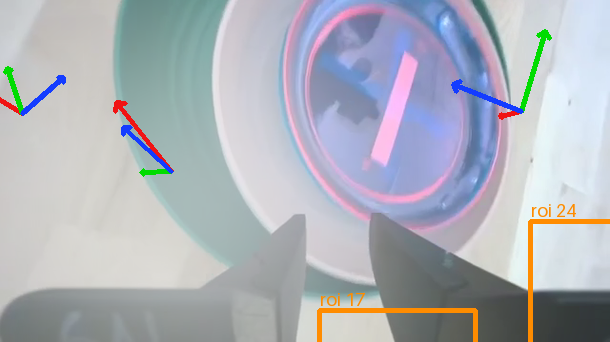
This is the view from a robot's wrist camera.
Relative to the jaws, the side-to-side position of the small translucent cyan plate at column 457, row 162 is 0.085 m to the right.
